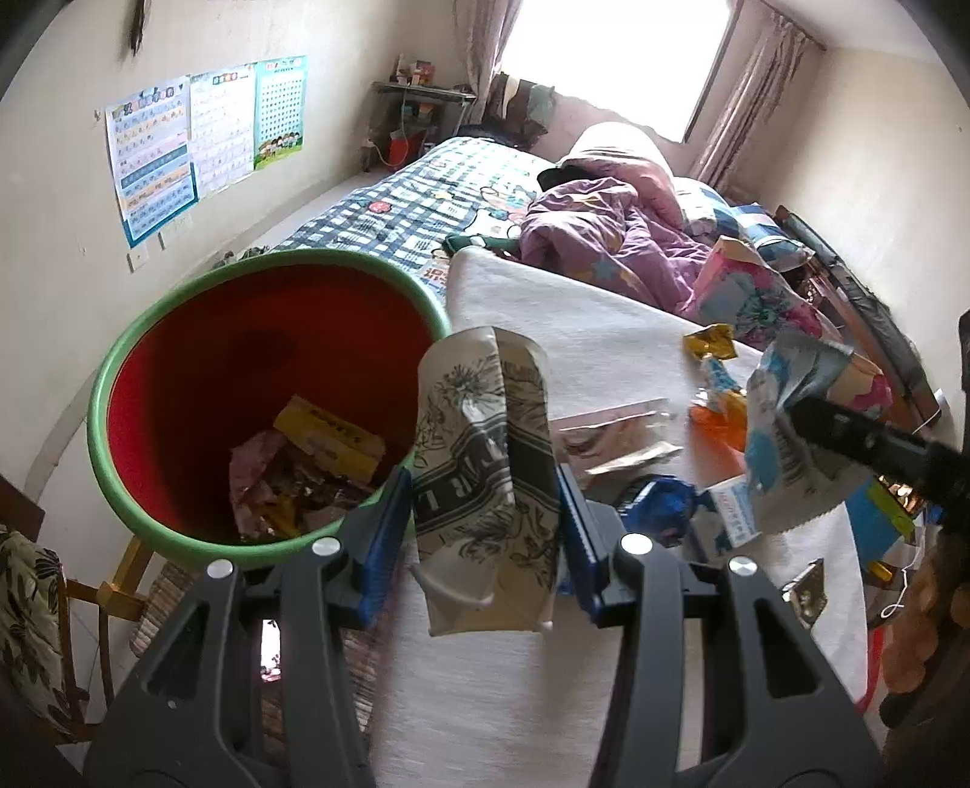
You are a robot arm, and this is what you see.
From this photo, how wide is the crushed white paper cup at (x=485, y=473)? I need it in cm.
The physical width of the crushed white paper cup at (x=485, y=473) comes out to 4.0 centimeters.

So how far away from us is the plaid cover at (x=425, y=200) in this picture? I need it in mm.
In this image, the depth of the plaid cover at (x=425, y=200) is roughly 1189 millimeters.

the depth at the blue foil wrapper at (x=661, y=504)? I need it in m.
The blue foil wrapper at (x=661, y=504) appears at a camera distance of 0.208 meters.

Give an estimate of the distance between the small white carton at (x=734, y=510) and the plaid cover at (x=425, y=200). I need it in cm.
The distance from the small white carton at (x=734, y=510) to the plaid cover at (x=425, y=200) is 127.4 centimeters.

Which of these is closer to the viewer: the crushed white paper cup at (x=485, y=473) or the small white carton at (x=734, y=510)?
Between the crushed white paper cup at (x=485, y=473) and the small white carton at (x=734, y=510), the lens is nearest to the crushed white paper cup.

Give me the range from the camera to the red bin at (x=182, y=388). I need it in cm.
The camera sees the red bin at (x=182, y=388) at a depth of 22.9 centimeters.

